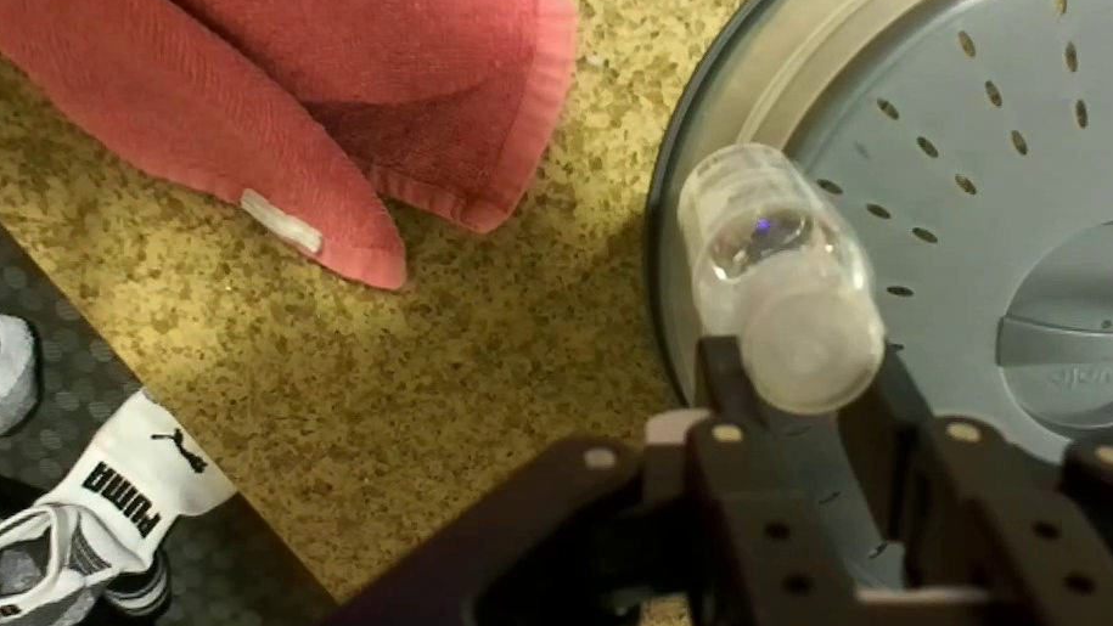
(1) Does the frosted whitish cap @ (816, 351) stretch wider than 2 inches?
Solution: nope
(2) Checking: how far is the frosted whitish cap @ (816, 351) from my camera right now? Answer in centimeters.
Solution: 15.2
